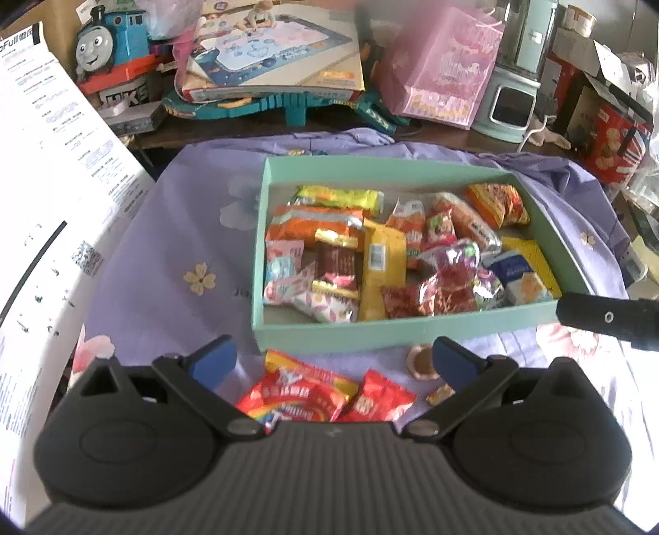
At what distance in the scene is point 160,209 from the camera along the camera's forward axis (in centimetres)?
37.5

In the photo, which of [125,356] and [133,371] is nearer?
[133,371]

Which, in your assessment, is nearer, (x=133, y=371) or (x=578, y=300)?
(x=133, y=371)

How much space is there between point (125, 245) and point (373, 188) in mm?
347

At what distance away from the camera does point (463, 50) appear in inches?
16.29

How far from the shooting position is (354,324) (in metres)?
0.231

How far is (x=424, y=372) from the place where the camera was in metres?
0.260

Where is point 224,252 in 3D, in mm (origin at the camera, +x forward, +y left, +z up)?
(333, 122, 13)

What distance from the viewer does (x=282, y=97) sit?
477mm

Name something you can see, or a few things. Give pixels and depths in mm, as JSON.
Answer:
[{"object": "pink-white floral pouch", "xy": [313, 298], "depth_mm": 285}, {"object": "orange-and-silver striped wrapper", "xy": [313, 224], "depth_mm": 341}, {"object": "lilac cloth", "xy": [173, 231], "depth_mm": 347}]

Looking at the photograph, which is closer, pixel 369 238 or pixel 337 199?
pixel 369 238

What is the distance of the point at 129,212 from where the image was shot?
0.449 meters

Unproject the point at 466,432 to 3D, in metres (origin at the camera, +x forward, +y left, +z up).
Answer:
(0.055, -0.029, -0.037)

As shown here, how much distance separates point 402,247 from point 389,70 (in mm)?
416

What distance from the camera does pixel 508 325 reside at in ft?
0.924

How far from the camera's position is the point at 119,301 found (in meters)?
0.283

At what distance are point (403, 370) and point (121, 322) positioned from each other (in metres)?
0.294

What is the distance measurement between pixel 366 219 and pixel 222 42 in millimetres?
422
